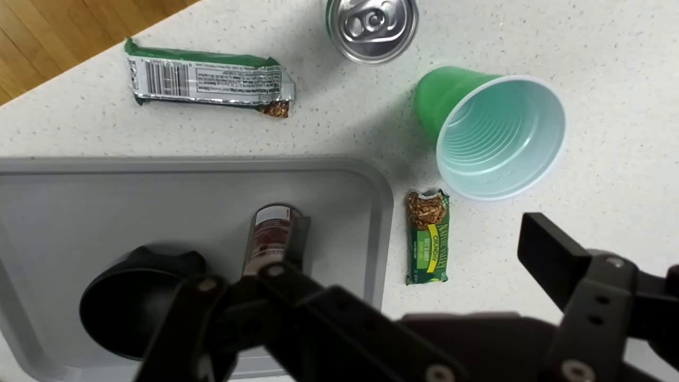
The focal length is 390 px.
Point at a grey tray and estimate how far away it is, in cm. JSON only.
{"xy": [88, 207], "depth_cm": 37.5}
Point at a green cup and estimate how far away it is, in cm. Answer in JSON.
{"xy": [491, 117], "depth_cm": 33.9}
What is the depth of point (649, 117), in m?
0.403
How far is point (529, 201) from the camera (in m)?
0.436
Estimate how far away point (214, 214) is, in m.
0.394
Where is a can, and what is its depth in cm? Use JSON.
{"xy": [371, 25], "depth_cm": 23.1}
